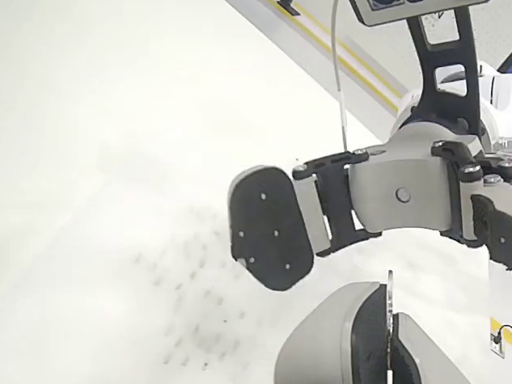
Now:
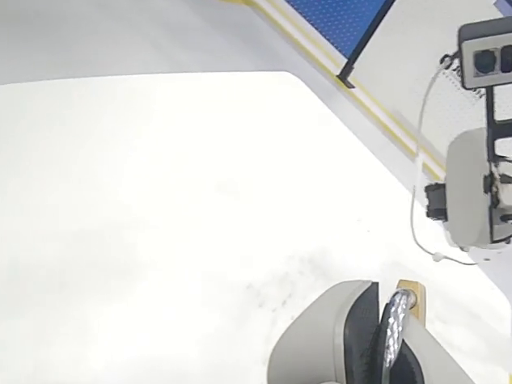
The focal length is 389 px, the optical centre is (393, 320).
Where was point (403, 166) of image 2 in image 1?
[361, 103]
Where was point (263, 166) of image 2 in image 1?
[159, 94]
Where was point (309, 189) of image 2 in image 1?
[227, 122]
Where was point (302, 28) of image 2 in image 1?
out of view
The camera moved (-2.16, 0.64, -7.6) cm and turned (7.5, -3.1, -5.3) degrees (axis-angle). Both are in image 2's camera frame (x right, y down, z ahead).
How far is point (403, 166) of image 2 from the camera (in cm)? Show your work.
Match in image 1: (361, 103)
Lens distortion: small
With the camera's turn undone = (361, 103) rotated by (-7.5, 3.1, 5.3) degrees = (400, 165)
Disparity in x = 400 − 403 = -3 px, too small to triangulate
Depth ≈ 276.3 cm
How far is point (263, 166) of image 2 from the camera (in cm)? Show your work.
Match in image 1: (159, 94)
Lens distortion: too large to triangulate
Depth ≈ 44.4 cm
